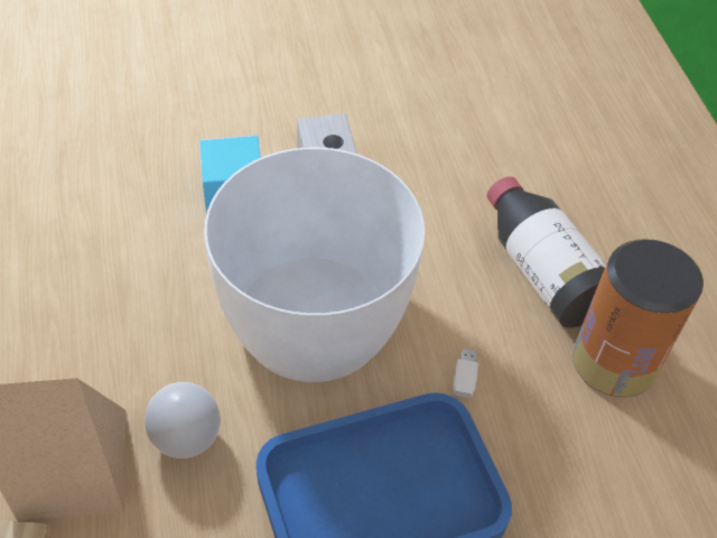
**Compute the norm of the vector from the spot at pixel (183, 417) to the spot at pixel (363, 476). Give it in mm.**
143 mm

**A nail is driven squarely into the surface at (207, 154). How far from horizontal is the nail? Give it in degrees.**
89 degrees

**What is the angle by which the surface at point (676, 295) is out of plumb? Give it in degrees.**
90 degrees

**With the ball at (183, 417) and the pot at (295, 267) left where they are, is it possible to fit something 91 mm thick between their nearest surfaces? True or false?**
false

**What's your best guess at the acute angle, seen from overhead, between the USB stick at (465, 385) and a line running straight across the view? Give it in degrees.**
79 degrees

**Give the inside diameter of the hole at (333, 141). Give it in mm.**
19 mm

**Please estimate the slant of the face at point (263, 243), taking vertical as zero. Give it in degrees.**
15 degrees

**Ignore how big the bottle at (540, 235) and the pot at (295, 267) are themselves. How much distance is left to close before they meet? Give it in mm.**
100 mm

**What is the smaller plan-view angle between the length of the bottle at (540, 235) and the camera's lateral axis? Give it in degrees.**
64 degrees

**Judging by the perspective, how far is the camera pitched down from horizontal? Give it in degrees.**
52 degrees

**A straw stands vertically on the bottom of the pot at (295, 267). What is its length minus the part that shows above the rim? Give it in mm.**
116 mm

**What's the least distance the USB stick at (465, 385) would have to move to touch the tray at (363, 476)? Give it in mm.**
13 mm

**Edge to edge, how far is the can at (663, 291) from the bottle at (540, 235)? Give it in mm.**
9 mm

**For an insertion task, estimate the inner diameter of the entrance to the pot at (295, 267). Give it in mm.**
160 mm

